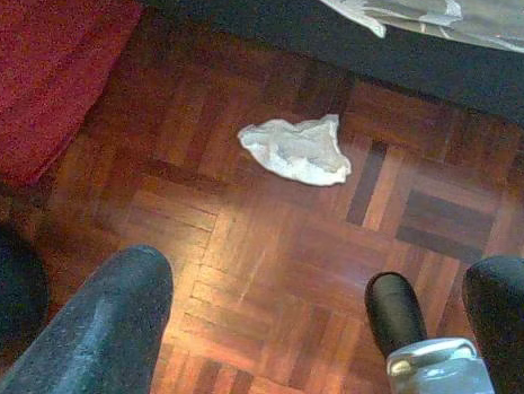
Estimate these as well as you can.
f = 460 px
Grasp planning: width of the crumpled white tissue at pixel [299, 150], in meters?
0.086 meters
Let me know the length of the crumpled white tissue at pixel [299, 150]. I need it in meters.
0.131 meters
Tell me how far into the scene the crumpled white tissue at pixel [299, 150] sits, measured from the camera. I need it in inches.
26.3 inches
